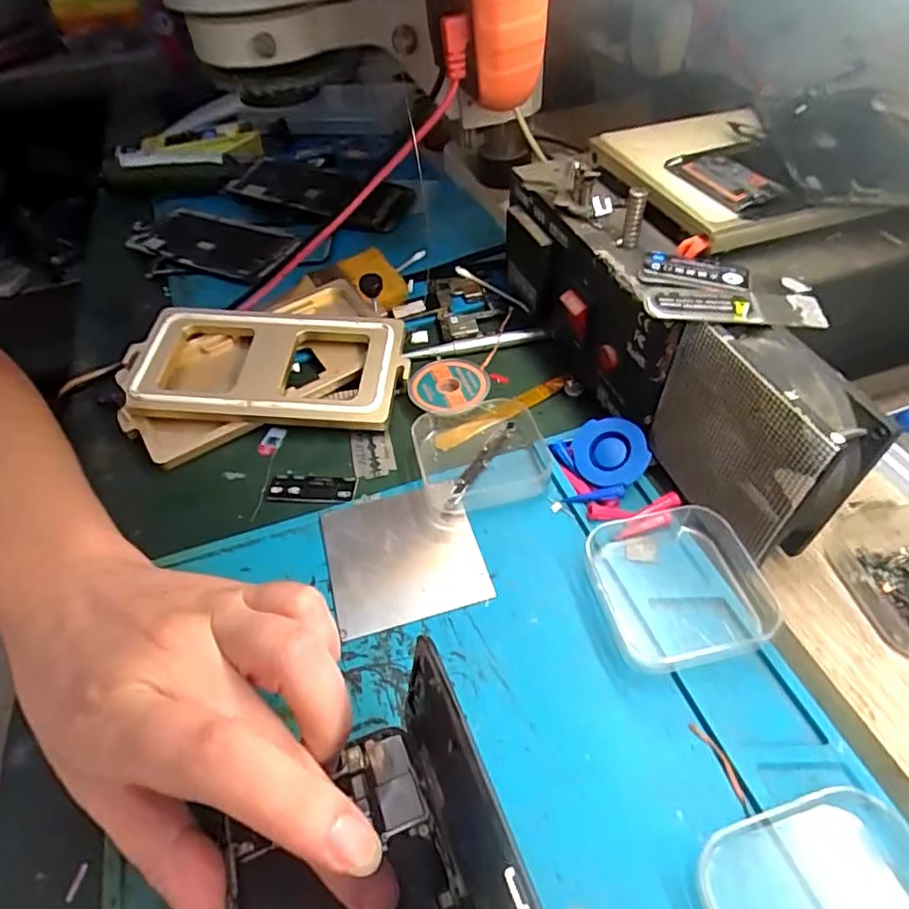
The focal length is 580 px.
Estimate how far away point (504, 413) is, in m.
0.317
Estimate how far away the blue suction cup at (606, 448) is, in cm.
28.0
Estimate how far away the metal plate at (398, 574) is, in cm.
26.4
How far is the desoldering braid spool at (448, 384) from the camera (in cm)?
32.9
